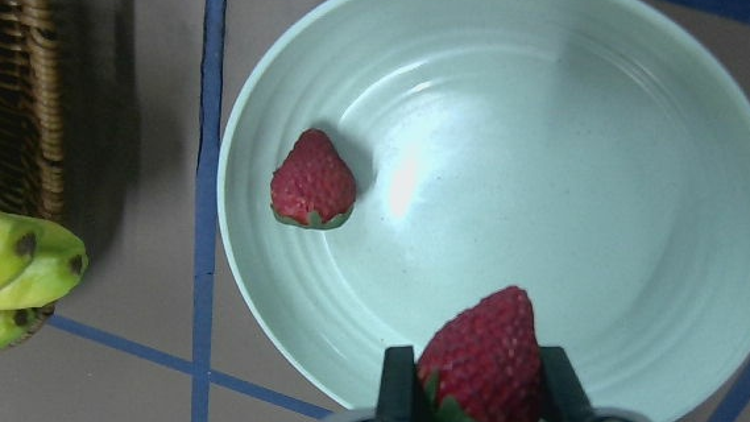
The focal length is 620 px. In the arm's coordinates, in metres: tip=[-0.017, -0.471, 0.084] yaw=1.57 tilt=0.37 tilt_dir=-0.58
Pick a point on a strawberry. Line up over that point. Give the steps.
Strawberry: at (479, 368)
Where the gripper would land: (512, 229)
Offset right in the picture ≈ 0.003 m
Offset up in the picture ≈ 0.023 m (as if seen from straight overhead; perspective puts the point's pixel below the landing spot)
Picture right, in the arm's axes = (cos(yaw), sin(yaw)) = (cos(1.57), sin(1.57)) = (0.001, 1.000)
Picture up, in the arm's axes = (-sin(yaw), cos(yaw)) = (-1.000, 0.001)
Move = offset right * picture right + offset up * picture up = 0.003 * (0.001, 1.000) + 0.023 * (-1.000, 0.001) = (-0.023, 0.003) m
Target = tip + move = (-0.017, -0.471) + (-0.023, 0.003) = (-0.040, -0.468) m
Distance to move = sqrt((-0.023)^2 + 0.003^2) = 0.023 m
Lined up before moving (within 0.02 m)? 0.023 >= 0.02, so no
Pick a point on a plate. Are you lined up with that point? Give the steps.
Plate: at (541, 137)
Where the gripper would land: (512, 229)
Offset right in the picture ≈ 0.008 m
Offset up in the picture ≈ 0.037 m
Picture right, in the arm's axes = (cos(yaw), sin(yaw)) = (cos(1.57), sin(1.57)) = (0.001, 1.000)
Picture up, in the arm's axes = (-sin(yaw), cos(yaw)) = (-1.000, 0.001)
Move = offset right * picture right + offset up * picture up = 0.008 * (0.001, 1.000) + 0.037 * (-1.000, 0.001) = (-0.037, 0.008) m
Target = tip + move = (-0.017, -0.471) + (-0.037, 0.008) = (-0.054, -0.463) m
Distance to move = sqrt((-0.037)^2 + 0.008^2) = 0.038 m
Lined up (within 0.02 m)? 0.038 >= 0.02, so no
